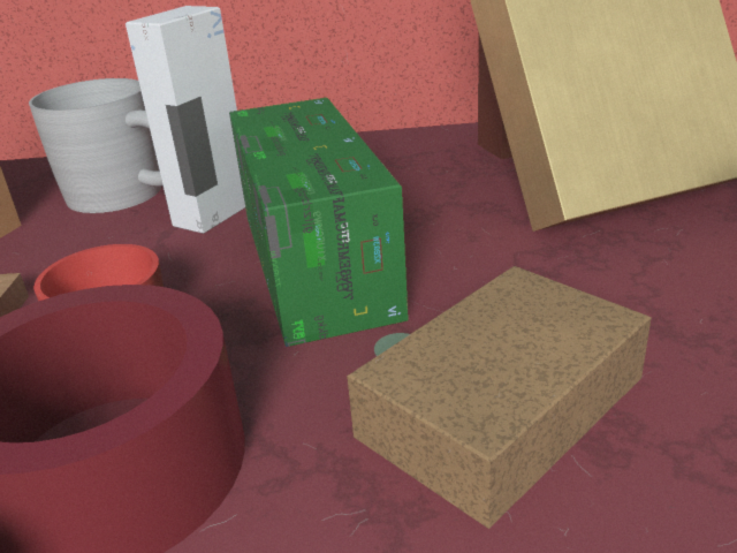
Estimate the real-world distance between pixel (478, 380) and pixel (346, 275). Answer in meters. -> approx. 0.089 metres
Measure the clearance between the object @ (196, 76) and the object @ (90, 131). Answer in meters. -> approx. 0.008 metres
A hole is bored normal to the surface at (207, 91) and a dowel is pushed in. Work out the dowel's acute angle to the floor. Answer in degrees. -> approx. 0 degrees
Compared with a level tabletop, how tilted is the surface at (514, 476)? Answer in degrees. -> approx. 90 degrees
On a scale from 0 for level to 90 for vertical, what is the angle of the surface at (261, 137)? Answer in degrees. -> approx. 0 degrees
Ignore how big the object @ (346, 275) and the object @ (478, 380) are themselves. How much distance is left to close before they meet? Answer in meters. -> approx. 0.037 metres
